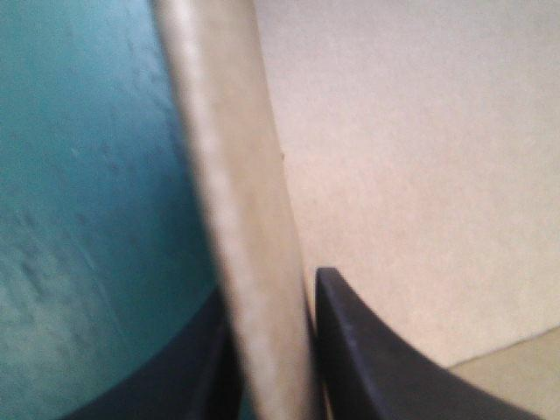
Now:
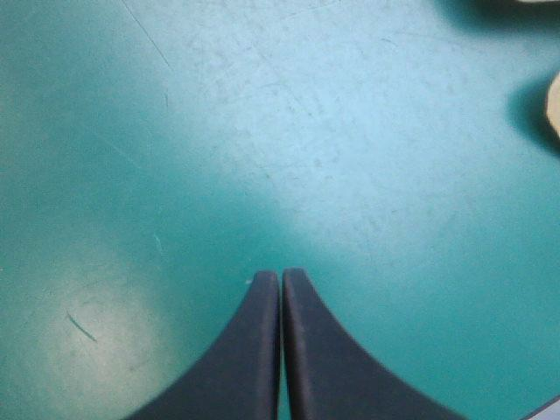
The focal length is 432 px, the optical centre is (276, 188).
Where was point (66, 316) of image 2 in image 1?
out of view
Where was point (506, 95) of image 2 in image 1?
out of view
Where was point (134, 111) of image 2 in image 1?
out of view
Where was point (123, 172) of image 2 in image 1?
out of view
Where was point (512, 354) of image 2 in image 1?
out of view
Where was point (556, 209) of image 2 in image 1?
out of view
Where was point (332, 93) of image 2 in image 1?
out of view
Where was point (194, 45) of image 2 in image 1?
out of view
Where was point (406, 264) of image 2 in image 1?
out of view
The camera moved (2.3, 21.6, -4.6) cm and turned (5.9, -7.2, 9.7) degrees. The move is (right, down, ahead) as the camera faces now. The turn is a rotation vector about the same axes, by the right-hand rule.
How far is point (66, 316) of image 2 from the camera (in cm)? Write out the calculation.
In image 1: out of view, so can't triangulate
Depth by eye ≈ 21.0 cm
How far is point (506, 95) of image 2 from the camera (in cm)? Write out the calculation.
In image 1: out of view, so can't triangulate
Depth by eye ≈ 21.8 cm
